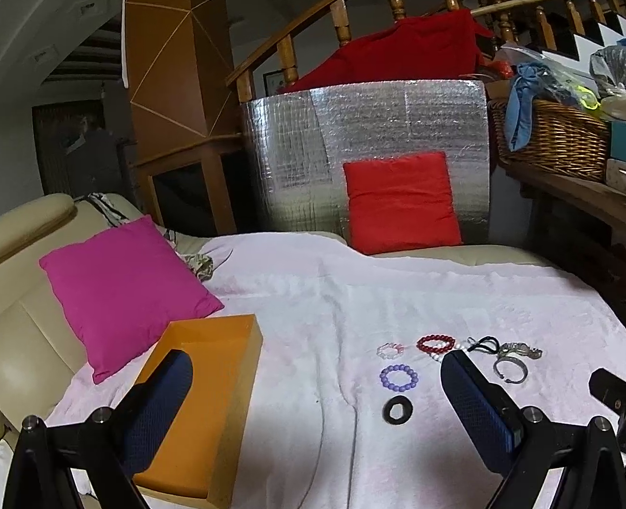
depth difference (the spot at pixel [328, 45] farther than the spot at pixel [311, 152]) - 243.3 centimeters
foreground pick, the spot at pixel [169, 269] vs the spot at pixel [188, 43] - the spot at pixel [169, 269]
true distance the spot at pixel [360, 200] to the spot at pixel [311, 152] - 30.0 centimeters
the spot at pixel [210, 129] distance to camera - 101.0 centimeters
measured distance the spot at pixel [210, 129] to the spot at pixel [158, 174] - 30.5 centimeters
